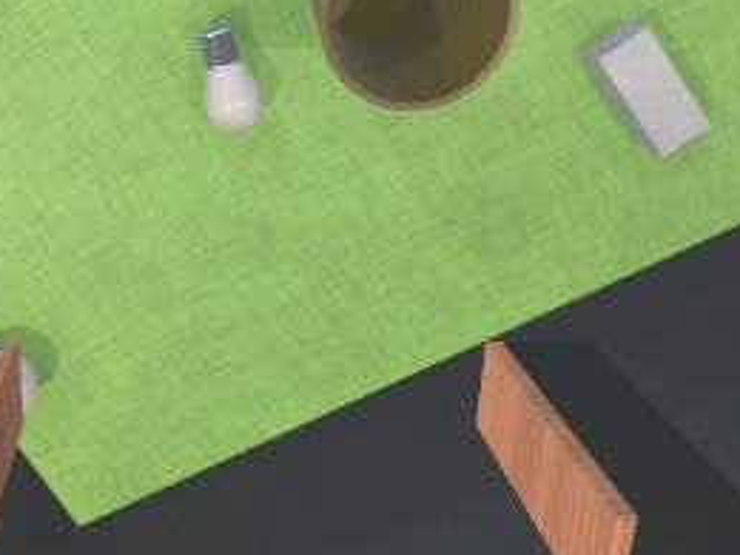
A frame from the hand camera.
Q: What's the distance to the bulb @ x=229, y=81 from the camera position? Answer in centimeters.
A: Measured from the camera, the bulb @ x=229, y=81 is 31.5 centimeters away.
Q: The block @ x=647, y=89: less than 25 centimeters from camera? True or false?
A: False.
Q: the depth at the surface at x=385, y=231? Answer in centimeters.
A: The estimated depth of the surface at x=385, y=231 from the camera is 39.4 centimeters.
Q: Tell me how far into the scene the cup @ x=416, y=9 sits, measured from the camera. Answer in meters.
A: Measured from the camera, the cup @ x=416, y=9 is 0.329 meters away.
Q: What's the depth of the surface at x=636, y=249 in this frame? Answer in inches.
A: In camera coordinates, the surface at x=636, y=249 has a depth of 16.8 inches.
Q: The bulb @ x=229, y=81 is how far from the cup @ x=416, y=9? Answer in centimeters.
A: As the crow flies, the cup @ x=416, y=9 to the bulb @ x=229, y=81 is 9.0 centimeters.
